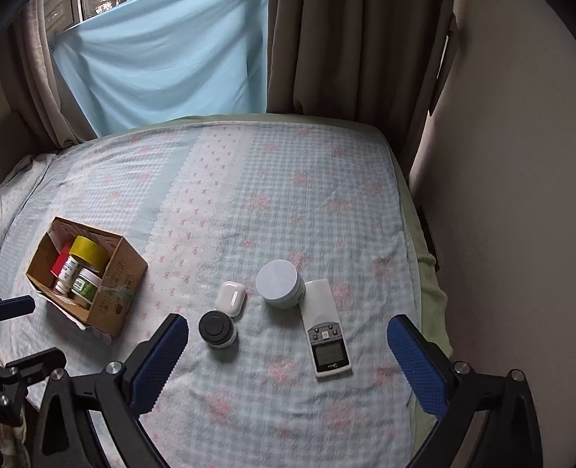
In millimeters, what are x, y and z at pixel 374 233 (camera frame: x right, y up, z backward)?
(142, 1, -372)

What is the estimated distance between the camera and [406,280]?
12.62 inches

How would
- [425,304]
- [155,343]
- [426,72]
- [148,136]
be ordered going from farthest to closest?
[148,136] → [426,72] → [425,304] → [155,343]

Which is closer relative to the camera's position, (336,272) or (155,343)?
(155,343)

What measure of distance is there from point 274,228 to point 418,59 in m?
0.56

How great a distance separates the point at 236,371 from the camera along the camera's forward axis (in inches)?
10.82

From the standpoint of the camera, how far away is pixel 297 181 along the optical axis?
45.8 cm

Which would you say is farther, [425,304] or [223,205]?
[223,205]

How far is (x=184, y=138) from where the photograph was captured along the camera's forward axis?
2.054 feet

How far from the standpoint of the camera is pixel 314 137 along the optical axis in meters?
0.54

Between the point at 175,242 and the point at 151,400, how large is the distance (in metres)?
0.39

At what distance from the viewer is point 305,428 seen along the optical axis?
0.22 metres

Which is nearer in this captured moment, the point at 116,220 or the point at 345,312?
the point at 345,312

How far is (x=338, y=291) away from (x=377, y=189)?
8.60 inches

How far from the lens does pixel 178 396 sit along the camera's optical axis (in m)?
0.26

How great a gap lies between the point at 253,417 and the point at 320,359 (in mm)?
121

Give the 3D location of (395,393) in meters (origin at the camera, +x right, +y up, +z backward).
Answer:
(0.141, -0.205, -0.232)

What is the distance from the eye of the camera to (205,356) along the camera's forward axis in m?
0.29

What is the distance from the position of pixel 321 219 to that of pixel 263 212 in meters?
0.10

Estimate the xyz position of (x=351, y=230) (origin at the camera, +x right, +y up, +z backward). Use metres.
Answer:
(0.104, 0.007, -0.381)

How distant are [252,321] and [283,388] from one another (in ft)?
0.34

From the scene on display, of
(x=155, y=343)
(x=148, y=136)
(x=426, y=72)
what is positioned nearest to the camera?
(x=155, y=343)

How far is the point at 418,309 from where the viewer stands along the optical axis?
29.3 centimetres
